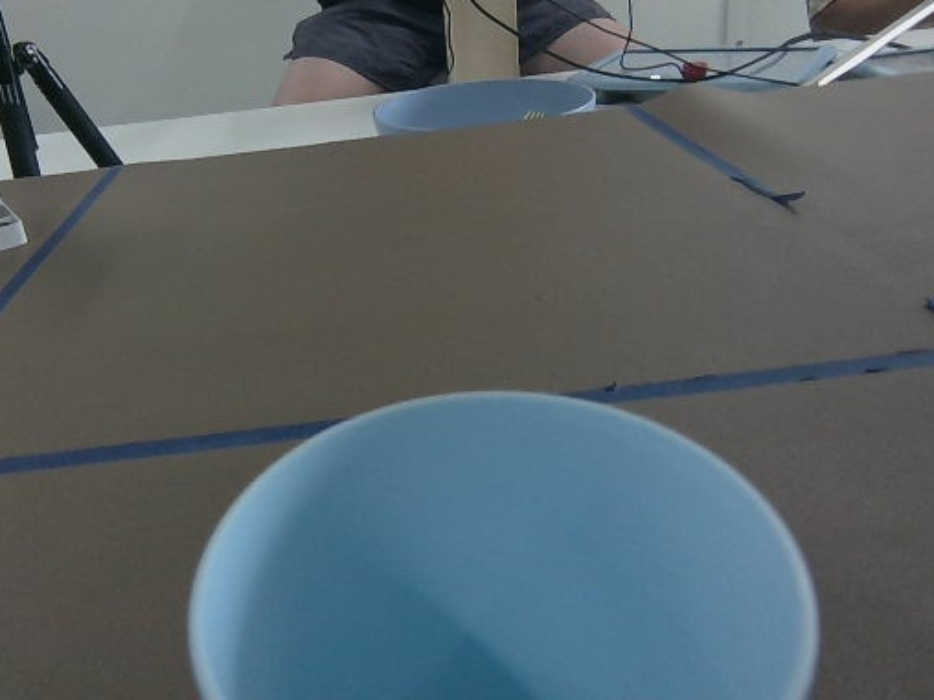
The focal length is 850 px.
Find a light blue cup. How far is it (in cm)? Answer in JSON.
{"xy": [499, 544], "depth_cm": 14.4}
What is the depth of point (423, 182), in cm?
54.3
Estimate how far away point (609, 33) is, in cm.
137.1
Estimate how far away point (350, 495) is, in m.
0.136
